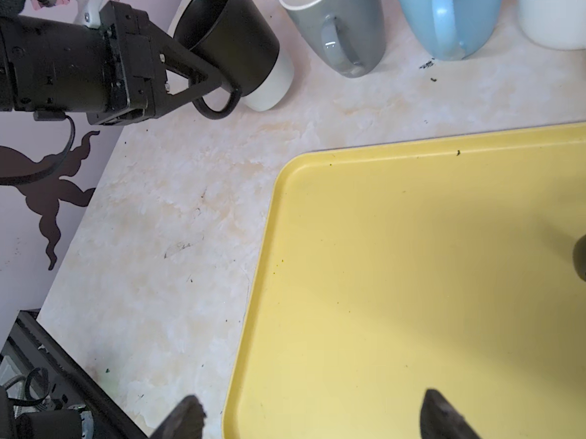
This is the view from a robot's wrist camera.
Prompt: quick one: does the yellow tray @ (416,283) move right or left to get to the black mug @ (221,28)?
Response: Left

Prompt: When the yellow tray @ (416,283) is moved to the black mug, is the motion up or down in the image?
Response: Up

